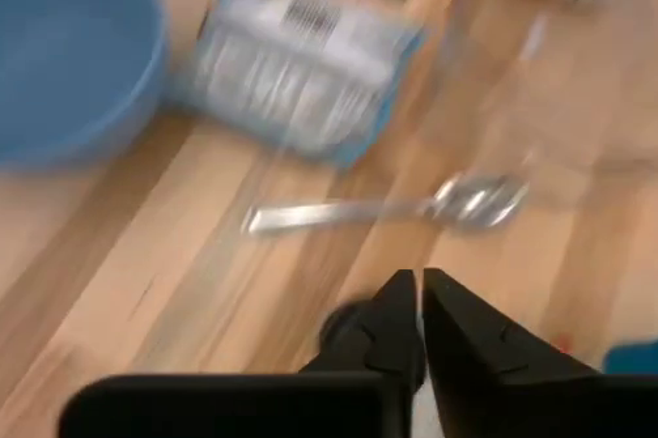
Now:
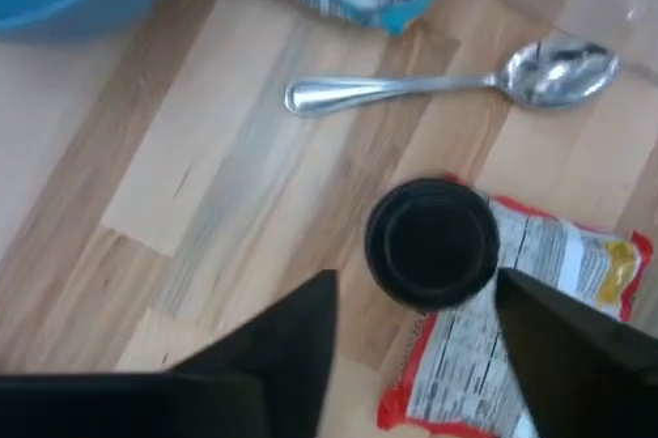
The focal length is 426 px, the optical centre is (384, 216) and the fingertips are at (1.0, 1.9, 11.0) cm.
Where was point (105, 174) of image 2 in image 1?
[63, 293]
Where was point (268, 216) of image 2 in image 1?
[224, 329]
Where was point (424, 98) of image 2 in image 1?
[368, 222]
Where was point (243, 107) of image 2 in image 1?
[205, 230]
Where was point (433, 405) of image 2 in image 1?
out of view
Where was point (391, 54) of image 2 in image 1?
[338, 186]
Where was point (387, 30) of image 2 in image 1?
[337, 167]
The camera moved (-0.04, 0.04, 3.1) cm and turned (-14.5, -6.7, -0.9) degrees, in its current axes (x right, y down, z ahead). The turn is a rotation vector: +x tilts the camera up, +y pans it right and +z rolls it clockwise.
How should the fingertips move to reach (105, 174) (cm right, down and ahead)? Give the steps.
Same point in image 1: (63, 293)
Lens distortion: small
Corrected for the turn = (63, 293) rotated by (14.5, 6.7, 0.9) degrees = (138, 178)
Disparity in x = 138 − 105 = 33 px
Pixels from centre = 138 − 384 = -246 px
Depth = (focal length × move right − pixels from centre × move ahead) / disparity = (426 × (-0.04) − (-246) × 3.1) / 33 = (-17.04 − (-762.6)) / 33 = 745.56 / 33 = 22.6 cm
Right of the camera ≈ -15.0 cm
Down from the camera ≈ -2.2 cm
From the fingertips = (right, down, depth) − fingertips = (-15.0, -2.2, 22.6) − (1.0, 1.9, 11.0) = (-16.0, -4.1, 11.6) cm
Would closing now pinch that exact spot? no
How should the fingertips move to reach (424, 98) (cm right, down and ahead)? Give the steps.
Same point in image 1: (368, 222)
Lens distortion: small
Corrected for the turn = (368, 222) rotated by (14.5, 6.7, 0.9) degrees = (419, 112)
Disparity in y = 112 − 98 = 14 px
Pixels from centre = 112 − 216 = -104 px
Depth = (focal length × move down − pixels from centre × move ahead) / disparity = (426 × 0.04 − (-104) × 3.1) / 14 = (17.04 − (-322.4)) / 14 = 339.44 / 14 = 24.2 cm
Right of the camera = (x − centre x) × depth / focal length = (424 − 384) × 24.2 / 426 = 2.3 cm
Down from the camera = (y − centre y) × depth / focal length = (98 − 216) × 24.2 / 426 = -6.7 cm
From the fingertips = (right, down, depth) − fingertips = (2.3, -6.7, 24.2) − (1.0, 1.9, 11.0) = (1.3, -8.6, 13.2) cm
Would closing now pinch that exact spot? no
